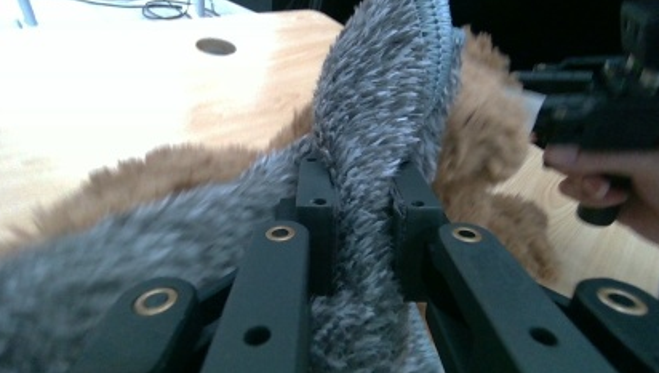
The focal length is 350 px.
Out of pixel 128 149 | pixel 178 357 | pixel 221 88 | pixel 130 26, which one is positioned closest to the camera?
pixel 178 357

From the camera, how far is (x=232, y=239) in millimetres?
103

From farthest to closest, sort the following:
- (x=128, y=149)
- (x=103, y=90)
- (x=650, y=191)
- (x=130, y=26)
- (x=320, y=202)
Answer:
(x=130, y=26), (x=103, y=90), (x=128, y=149), (x=650, y=191), (x=320, y=202)

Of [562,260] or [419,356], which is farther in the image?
[562,260]

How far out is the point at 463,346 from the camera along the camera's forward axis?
0.216 feet

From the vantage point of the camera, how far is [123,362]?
0.049m

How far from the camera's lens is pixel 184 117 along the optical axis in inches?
12.86

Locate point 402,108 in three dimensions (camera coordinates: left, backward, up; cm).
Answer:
(-2.1, -9.8, 2.2)

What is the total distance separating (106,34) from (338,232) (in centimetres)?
44.8

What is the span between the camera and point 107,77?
345mm

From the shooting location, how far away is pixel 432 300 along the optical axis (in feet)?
0.260

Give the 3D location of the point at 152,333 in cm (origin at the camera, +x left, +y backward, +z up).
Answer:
(2.7, -5.3, -2.3)

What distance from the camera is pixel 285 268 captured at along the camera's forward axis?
0.215 ft

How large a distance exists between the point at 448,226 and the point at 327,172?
0.123ft

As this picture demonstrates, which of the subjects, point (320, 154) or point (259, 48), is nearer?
point (320, 154)

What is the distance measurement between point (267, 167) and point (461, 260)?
0.242ft

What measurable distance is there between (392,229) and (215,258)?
0.166ft

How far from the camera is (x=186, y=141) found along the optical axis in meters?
0.304

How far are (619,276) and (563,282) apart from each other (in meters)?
0.065

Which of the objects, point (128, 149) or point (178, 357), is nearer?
point (178, 357)

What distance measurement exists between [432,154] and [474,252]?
0.163 ft

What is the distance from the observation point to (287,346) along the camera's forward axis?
49 mm

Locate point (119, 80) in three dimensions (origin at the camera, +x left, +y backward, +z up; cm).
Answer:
(20.9, -34.5, 10.5)
